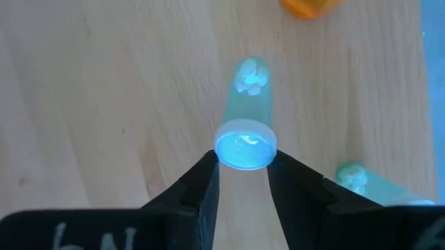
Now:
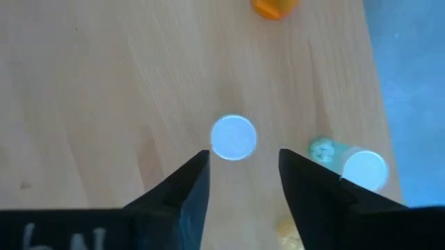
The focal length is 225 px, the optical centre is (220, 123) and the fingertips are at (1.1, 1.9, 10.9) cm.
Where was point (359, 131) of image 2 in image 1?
[399, 159]
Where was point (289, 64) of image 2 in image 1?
[320, 73]
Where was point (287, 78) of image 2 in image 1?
[316, 89]
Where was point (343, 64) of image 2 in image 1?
[387, 75]
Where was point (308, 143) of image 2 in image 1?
[336, 169]
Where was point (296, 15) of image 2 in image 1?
[334, 14]
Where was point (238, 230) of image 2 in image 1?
out of view
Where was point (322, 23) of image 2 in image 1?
[365, 25]
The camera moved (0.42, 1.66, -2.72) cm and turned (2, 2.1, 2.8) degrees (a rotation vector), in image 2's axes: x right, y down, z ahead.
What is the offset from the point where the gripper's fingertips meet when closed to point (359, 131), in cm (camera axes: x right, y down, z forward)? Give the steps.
Same point in image 1: (399, 159)
Lens distortion: small
With the camera's turn undone = (399, 159) rotated by (-2, -2.1, -2.8) degrees = (389, 158)
Parallax in x = 389 - 359 = 30 px
Pixels from centre = 389 - 220 = 169 px
Depth = (focal length × move right - pixels from centre × move ahead) / parallax = (225 × 0.42 - 169 × (-2.72)) / 30 = (94.5 - (-459.68)) / 30 = 554.18 / 30 = 18.5 cm
Right of the camera ≈ 11.6 cm
Down from the camera ≈ 0.7 cm
From the fingertips = (right, down, depth) - fingertips = (11.6, 0.7, 18.5) - (1.1, 1.9, 10.9) = (10.5, -1.2, 7.6) cm
If I closed now, would that point be between the fingertips? no
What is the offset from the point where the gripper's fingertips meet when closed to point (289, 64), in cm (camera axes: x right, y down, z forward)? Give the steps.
Same point in image 1: (320, 73)
Lens distortion: small
With the camera's turn undone = (320, 73) rotated by (-2, -2.1, -2.8) degrees = (307, 77)
Parallax in x = 307 - 289 = 18 px
Pixels from centre = 307 - 220 = 87 px
Depth = (focal length × move right - pixels from centre × move ahead) / parallax = (225 × 0.42 - 87 × (-2.72)) / 18 = (94.5 - (-236.64)) / 18 = 331.14 / 18 = 18.4 cm
Right of the camera = (x - centre x) × depth / focal length = (289 - 220) × 18.4 / 225 = 5.6 cm
Down from the camera = (y - centre y) × depth / focal length = (64 - 123) × 18.4 / 225 = -4.8 cm
From the fingertips = (right, down, depth) - fingertips = (5.6, -4.8, 18.4) - (1.1, 1.9, 10.9) = (4.5, -6.7, 7.5) cm
If I closed now, would that point be between the fingertips? no
